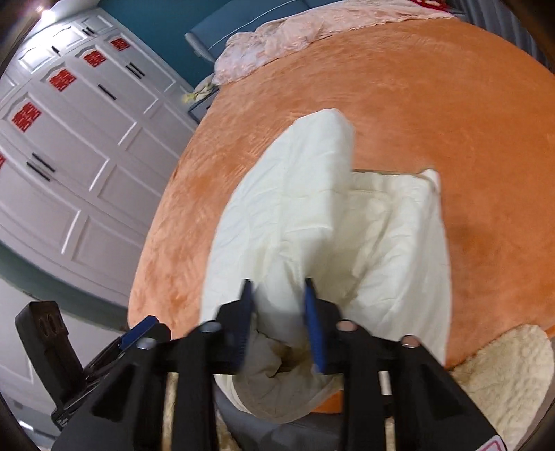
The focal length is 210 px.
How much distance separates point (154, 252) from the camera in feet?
1.827

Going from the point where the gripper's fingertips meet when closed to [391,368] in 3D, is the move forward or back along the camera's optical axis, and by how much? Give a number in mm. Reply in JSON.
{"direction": "back", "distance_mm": 69}

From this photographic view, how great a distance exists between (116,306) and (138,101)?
161.0 centimetres

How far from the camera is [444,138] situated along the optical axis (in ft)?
0.806

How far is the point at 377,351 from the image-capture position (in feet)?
0.203

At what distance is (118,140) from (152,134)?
0.322 m

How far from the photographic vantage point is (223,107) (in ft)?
2.965

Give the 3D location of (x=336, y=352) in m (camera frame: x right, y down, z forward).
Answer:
(0.021, 0.043, 0.065)

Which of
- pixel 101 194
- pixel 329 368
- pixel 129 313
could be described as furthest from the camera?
pixel 101 194

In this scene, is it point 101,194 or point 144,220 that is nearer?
point 101,194

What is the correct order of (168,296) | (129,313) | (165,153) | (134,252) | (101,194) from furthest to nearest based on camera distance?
1. (165,153)
2. (134,252)
3. (101,194)
4. (129,313)
5. (168,296)

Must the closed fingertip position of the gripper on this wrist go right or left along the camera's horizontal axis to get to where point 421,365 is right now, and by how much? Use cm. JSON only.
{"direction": "right", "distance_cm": 4.8}

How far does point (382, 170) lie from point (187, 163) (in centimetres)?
71.9

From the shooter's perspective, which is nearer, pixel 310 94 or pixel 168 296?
pixel 168 296

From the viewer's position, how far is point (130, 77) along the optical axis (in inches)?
44.70

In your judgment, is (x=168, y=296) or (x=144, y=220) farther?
(x=144, y=220)

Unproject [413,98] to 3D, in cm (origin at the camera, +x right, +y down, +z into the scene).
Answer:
(28.3, -27.8, 31.4)

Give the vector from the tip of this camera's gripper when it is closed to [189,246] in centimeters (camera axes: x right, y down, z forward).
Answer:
(-21.0, 0.0, 33.8)

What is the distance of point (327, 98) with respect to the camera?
1.531 feet

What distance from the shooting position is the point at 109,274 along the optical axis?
3.332 ft

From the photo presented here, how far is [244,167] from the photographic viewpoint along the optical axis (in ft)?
1.634

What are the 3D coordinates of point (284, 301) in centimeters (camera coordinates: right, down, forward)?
(0.3, 3.9, 11.5)

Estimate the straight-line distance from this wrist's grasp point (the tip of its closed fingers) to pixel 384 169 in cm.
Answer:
26.1

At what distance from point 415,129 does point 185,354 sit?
416mm

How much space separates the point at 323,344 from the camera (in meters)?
0.069

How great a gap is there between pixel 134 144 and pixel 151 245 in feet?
3.759

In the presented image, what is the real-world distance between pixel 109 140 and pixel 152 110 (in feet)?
1.770
